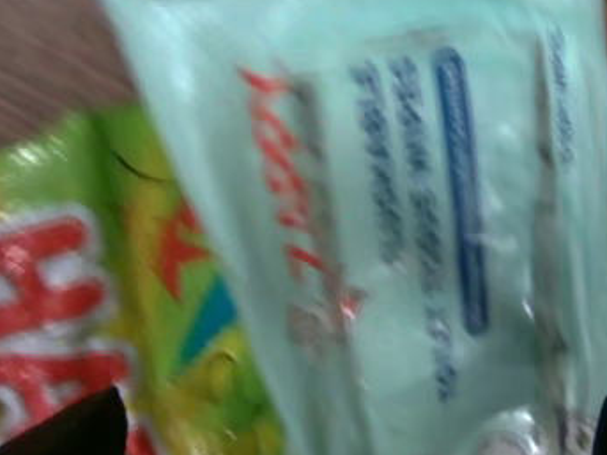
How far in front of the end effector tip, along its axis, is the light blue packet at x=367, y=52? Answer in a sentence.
The along-axis distance from the fingertips to the light blue packet works out to 19 mm.
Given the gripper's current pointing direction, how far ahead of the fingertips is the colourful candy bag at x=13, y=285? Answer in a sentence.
The forward offset of the colourful candy bag at x=13, y=285 from the gripper's fingertips along the tool axis is 8 mm.
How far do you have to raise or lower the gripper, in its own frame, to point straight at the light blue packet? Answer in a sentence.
According to the wrist camera, the light blue packet sits relative to the claw's center line at 56 mm up.
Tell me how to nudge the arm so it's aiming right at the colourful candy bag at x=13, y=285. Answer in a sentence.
Relative to where the gripper currently aims, the colourful candy bag at x=13, y=285 lies 57 mm to the left and 21 mm up.
